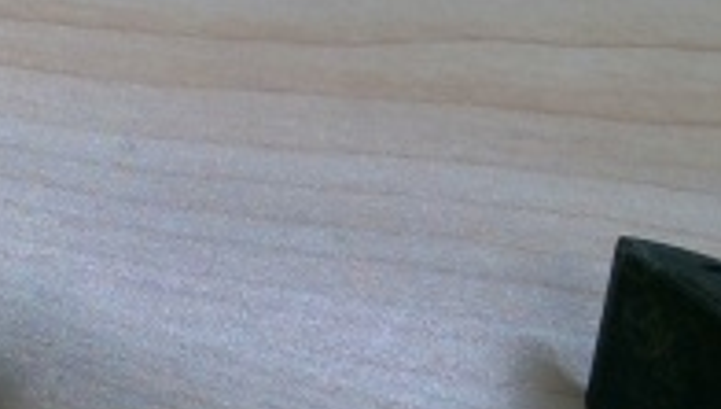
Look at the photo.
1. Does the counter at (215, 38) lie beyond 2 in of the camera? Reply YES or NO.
YES
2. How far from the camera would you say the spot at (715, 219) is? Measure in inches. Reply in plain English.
Depth: 4.8 in.
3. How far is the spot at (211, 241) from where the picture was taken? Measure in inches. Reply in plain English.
Around 4.2 in.
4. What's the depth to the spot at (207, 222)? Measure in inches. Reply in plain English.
Its depth is about 4.3 in.
